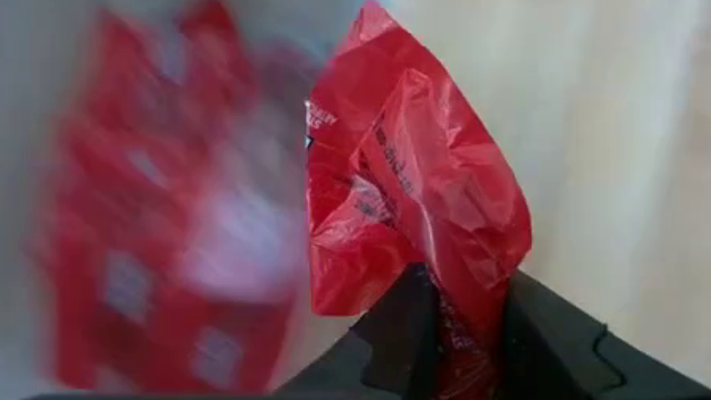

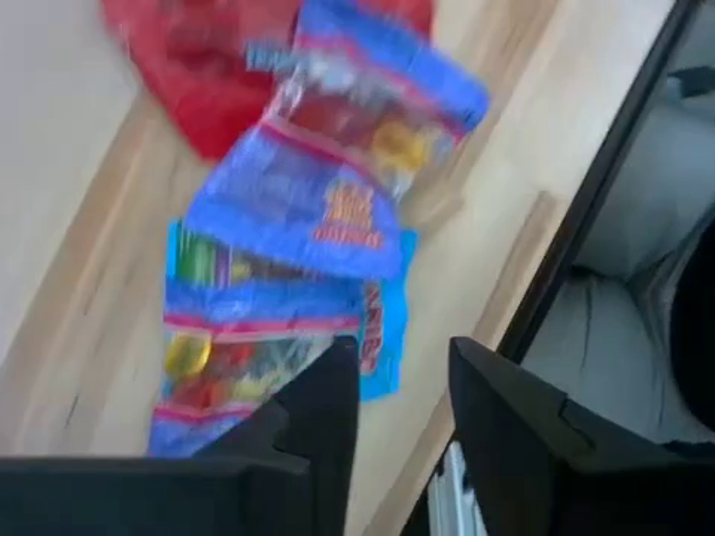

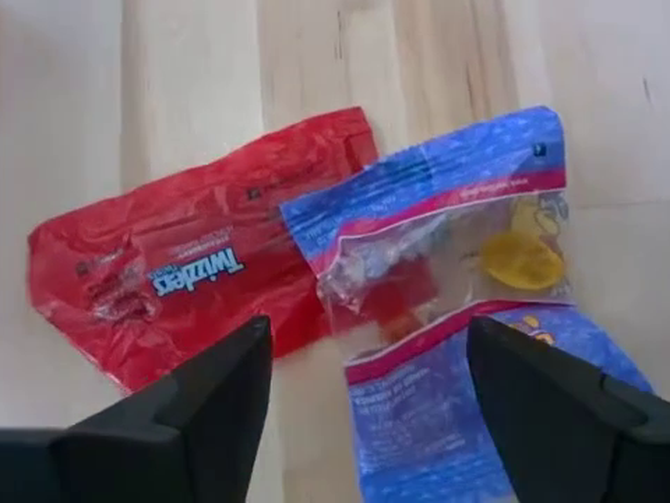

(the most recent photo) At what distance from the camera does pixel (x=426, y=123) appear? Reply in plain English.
14 cm from the camera.
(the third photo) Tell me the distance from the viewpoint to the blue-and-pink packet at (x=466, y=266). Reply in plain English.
12 cm from the camera.
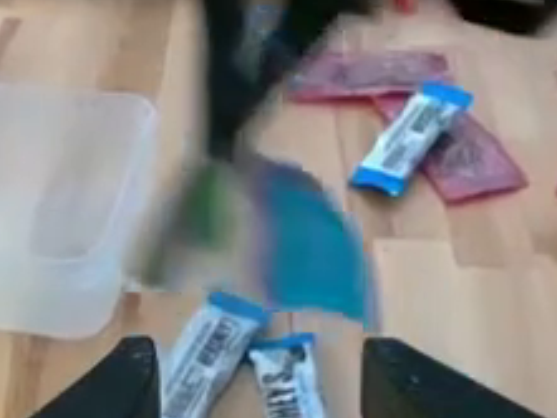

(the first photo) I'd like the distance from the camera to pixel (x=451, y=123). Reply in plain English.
Estimated at 10 cm.
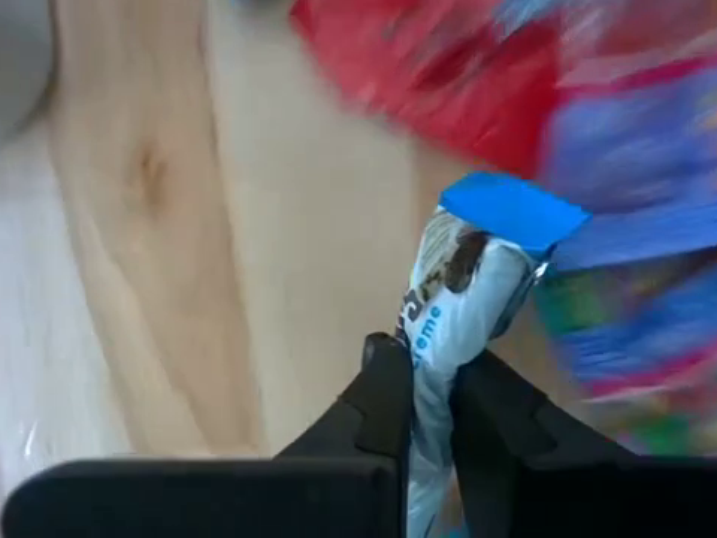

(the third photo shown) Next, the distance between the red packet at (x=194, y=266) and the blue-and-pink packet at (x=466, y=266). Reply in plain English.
Straight line: 7 cm.
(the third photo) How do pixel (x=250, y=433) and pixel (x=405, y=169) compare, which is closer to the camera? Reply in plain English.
Pixel (x=250, y=433) is closer.
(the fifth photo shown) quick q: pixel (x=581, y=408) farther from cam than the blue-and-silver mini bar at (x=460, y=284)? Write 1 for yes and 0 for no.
1
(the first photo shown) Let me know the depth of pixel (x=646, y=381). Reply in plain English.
About 6 cm from the camera.
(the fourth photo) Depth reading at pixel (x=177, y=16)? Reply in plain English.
It's 63 cm away.
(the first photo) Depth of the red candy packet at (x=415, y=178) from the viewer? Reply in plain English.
Maybe 9 cm.
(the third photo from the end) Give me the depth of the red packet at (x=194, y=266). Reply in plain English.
Its depth is about 13 cm.
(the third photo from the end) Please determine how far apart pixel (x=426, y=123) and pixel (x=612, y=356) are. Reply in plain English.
That's roughly 8 cm.
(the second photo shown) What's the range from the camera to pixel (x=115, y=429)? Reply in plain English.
Maybe 17 cm.
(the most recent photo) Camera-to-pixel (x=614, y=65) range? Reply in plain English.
That's 10 cm.
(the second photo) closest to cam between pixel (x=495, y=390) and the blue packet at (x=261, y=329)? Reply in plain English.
Looks like pixel (x=495, y=390).
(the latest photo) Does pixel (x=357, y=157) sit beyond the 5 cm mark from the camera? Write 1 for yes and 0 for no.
1
